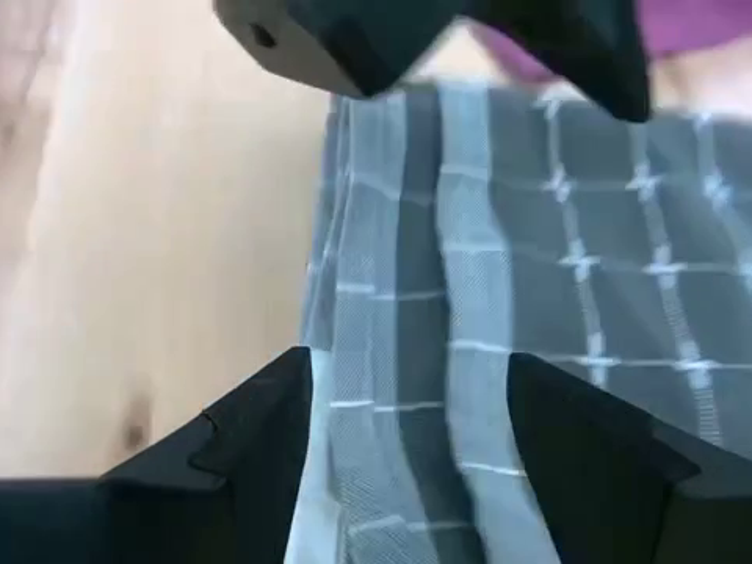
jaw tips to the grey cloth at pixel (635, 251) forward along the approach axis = 7 cm.
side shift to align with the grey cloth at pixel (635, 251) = 8 cm right.
